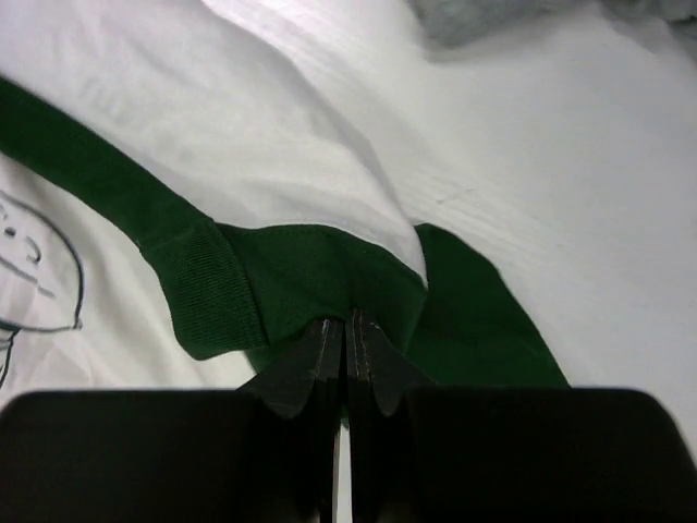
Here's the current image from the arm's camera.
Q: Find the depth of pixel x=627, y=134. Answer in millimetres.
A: Pixel x=627, y=134 sits about 239 millimetres away.
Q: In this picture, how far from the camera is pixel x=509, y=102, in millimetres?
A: 233 millimetres.
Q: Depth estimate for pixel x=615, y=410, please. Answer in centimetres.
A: Close to 3.2 centimetres.
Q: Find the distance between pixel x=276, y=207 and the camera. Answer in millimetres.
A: Roughly 158 millimetres from the viewpoint.
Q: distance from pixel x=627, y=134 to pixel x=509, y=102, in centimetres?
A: 7.2 centimetres or so.
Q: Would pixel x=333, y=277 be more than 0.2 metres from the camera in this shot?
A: No.
